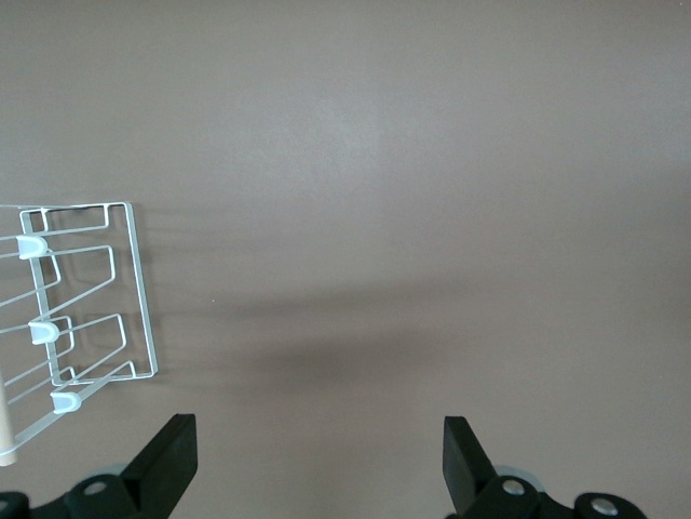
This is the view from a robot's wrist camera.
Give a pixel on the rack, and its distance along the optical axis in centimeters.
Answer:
(91,292), 52.9 centimeters
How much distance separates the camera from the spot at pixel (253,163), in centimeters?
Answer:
~51.1 centimeters
